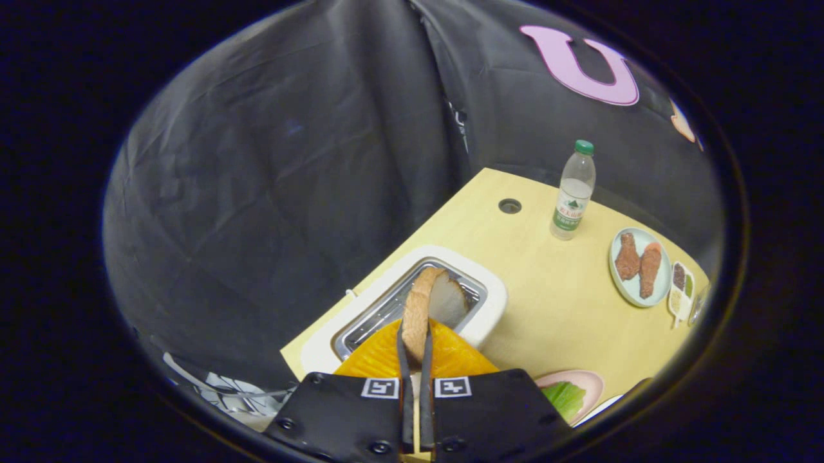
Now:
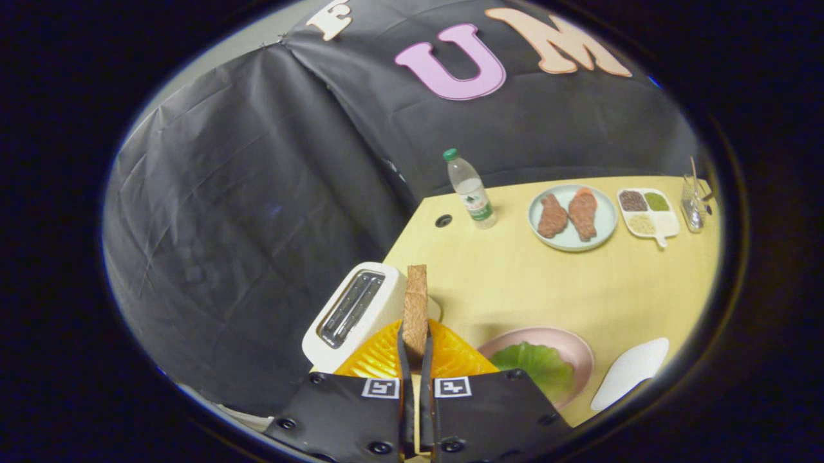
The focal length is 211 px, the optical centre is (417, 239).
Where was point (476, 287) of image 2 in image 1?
[537, 307]
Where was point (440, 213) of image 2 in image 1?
[505, 194]
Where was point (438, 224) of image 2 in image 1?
[501, 206]
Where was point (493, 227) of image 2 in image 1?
[569, 242]
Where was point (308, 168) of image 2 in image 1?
[364, 85]
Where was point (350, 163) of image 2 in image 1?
[418, 97]
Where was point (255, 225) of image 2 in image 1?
[266, 139]
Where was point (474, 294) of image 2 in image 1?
[534, 315]
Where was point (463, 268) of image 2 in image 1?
[527, 276]
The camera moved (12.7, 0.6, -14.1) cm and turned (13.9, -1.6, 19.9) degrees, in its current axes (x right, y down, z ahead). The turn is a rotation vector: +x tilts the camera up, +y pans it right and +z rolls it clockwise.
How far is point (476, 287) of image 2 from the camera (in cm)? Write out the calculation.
Match in image 1: (537, 307)
Lens distortion: too large to triangulate
Depth by eye ≈ 38.8 cm
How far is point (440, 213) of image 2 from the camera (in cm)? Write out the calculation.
Match in image 1: (505, 194)
Lens distortion: too large to triangulate
Depth by eye ≈ 65.6 cm
